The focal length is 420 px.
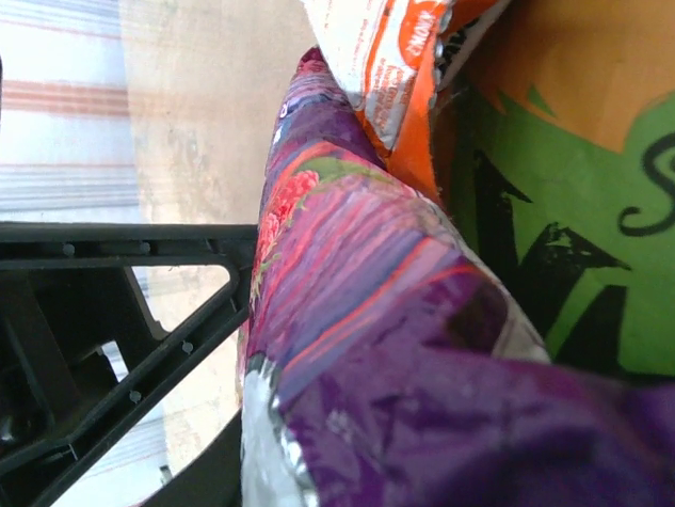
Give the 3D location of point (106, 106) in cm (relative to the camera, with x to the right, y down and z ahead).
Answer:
(-26.8, -17.1, 48.0)

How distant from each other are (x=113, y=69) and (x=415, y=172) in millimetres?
529

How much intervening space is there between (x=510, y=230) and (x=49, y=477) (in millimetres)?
109

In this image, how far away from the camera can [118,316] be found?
0.123 meters

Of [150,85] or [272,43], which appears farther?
[150,85]

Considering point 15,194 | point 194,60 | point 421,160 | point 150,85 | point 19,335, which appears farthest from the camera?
point 15,194

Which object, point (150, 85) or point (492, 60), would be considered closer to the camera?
point (492, 60)

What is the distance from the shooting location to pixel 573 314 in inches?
2.89

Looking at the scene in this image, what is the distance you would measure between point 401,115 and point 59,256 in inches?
3.03

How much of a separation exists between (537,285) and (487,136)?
31 mm

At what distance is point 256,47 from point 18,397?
0.153 meters

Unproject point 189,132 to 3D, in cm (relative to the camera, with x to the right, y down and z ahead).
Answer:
(-9.7, -7.9, 27.2)

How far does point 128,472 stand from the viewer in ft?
1.788

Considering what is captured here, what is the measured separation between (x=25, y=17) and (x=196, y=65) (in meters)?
0.333

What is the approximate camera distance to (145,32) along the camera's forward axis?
34.1cm

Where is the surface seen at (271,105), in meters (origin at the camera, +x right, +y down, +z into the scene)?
(-0.028, -0.062, 0.174)

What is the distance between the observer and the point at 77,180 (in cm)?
47.4

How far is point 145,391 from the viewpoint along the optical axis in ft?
0.317

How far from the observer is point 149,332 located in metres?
0.121

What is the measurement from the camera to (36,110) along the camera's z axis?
17.55 inches

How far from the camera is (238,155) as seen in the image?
0.209m

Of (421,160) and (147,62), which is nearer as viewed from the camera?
(421,160)

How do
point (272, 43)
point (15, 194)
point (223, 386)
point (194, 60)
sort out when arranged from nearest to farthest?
point (272, 43) → point (194, 60) → point (223, 386) → point (15, 194)
